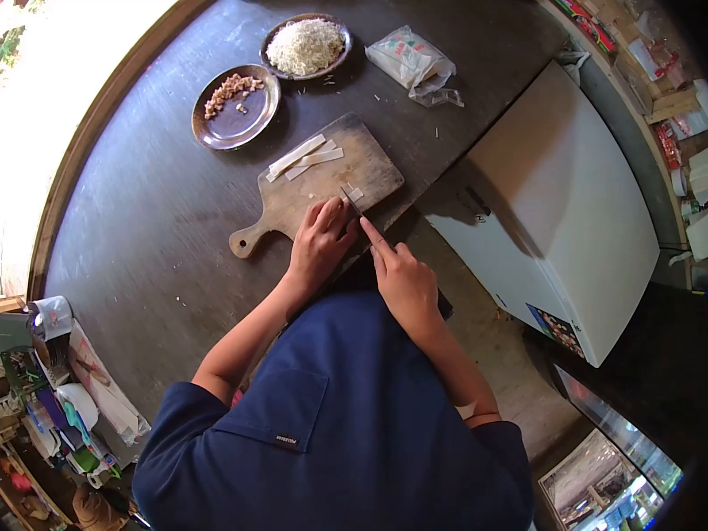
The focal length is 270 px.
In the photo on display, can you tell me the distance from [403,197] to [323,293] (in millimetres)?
217

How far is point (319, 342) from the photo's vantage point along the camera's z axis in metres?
0.350

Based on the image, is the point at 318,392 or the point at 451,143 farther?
the point at 451,143

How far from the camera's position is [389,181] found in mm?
443

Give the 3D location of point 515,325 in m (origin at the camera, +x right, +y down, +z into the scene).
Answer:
(1.004, 0.371, 1.432)

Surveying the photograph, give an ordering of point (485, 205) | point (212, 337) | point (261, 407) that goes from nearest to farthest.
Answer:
point (261, 407), point (212, 337), point (485, 205)

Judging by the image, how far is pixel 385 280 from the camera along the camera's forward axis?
396 millimetres

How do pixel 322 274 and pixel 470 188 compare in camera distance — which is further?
pixel 470 188

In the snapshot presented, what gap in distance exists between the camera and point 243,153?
1.491ft

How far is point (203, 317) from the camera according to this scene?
0.495 metres

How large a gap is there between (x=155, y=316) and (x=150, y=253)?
0.151 metres

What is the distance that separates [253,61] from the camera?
432 millimetres

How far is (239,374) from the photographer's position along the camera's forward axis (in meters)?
0.393

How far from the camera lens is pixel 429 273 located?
391 mm

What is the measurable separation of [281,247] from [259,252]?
4.2 cm

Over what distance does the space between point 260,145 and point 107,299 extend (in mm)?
608

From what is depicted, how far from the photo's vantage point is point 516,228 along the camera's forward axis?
57.6 centimetres

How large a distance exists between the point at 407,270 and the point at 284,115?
14.20 inches

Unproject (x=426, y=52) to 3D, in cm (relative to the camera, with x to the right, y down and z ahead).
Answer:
(15.1, -39.9, 38.6)

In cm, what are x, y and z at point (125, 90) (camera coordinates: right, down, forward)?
(-61.2, -48.4, 42.3)

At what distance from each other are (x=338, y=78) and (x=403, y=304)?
426 mm

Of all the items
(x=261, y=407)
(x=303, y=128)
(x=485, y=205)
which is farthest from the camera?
(x=485, y=205)
